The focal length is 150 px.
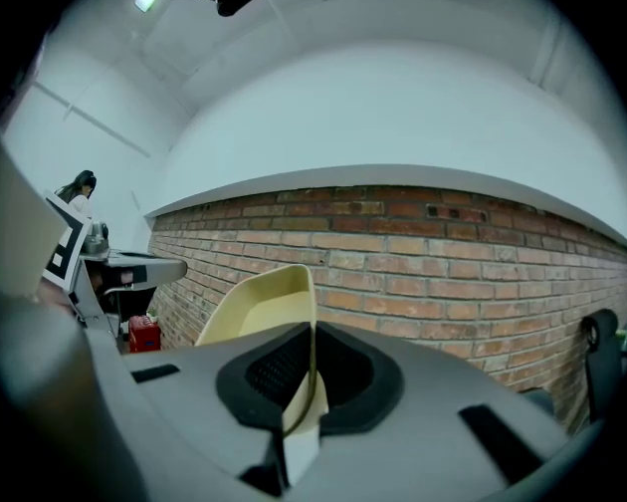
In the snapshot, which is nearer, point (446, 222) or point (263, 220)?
point (446, 222)

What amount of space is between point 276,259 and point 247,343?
46.0cm

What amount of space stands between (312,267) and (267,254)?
183 mm

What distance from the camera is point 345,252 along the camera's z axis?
1.458 ft

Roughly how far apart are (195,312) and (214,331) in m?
0.720

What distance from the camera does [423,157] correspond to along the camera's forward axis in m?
0.283

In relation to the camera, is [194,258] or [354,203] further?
[194,258]

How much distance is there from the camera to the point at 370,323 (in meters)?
0.379

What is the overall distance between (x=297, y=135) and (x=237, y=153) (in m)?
0.285

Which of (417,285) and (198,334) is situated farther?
(198,334)

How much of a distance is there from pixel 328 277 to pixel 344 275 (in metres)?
0.048

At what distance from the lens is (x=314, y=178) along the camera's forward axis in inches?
16.73

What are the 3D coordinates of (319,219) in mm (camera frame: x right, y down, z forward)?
(22, -105, 494)

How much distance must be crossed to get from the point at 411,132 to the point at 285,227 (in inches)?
19.66

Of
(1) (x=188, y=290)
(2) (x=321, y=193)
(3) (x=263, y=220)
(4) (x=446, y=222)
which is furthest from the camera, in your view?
(1) (x=188, y=290)

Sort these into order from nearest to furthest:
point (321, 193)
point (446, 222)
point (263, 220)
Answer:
point (446, 222), point (321, 193), point (263, 220)

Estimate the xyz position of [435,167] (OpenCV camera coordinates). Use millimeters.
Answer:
(295, -200, 275)

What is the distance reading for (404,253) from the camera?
387 millimetres

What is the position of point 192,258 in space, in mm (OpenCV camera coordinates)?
(-682, 45, 713)

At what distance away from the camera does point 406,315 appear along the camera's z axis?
1.152 feet

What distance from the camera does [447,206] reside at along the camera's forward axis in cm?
36.1

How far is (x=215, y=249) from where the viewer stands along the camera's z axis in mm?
650

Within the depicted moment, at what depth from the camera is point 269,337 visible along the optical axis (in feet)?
0.268
